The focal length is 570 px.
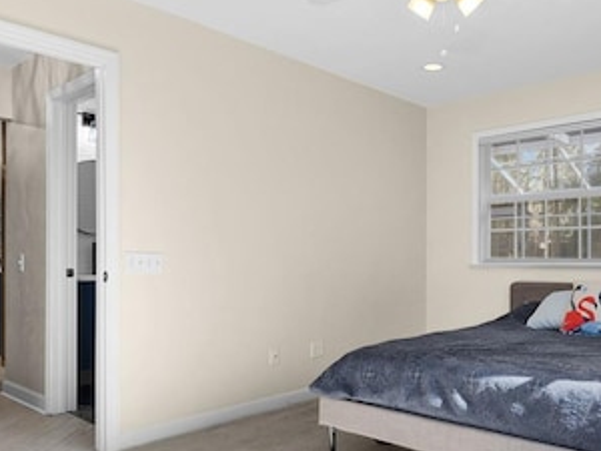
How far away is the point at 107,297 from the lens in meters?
3.36

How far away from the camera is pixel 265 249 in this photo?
13.3 ft

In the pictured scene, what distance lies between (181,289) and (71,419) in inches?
48.5

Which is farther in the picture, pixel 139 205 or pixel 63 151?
pixel 63 151

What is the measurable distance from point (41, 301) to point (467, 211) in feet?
11.0

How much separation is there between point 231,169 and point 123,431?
167 centimetres

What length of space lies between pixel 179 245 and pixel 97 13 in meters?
1.31

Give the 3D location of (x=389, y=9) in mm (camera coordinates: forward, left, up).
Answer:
(3286, -530, 1242)

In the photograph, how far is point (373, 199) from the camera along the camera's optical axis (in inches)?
187

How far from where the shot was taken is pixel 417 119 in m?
5.18

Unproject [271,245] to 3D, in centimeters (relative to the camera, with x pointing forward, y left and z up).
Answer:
(409, 17, -15)

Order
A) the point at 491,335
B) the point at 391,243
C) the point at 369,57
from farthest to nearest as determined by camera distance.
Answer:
the point at 391,243
the point at 369,57
the point at 491,335

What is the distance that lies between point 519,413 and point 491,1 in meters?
2.23

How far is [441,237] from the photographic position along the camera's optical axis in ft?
16.6

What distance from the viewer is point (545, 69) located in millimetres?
4050

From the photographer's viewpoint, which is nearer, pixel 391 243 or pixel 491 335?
pixel 491 335

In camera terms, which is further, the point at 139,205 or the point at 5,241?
the point at 5,241

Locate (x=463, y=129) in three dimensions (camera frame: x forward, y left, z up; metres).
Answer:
(4.97, -1.48, 0.87)

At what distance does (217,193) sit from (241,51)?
0.97 metres

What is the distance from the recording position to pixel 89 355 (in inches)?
195

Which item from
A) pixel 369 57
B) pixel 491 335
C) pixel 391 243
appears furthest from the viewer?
pixel 391 243

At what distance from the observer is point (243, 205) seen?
155 inches

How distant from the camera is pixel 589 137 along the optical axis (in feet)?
13.6
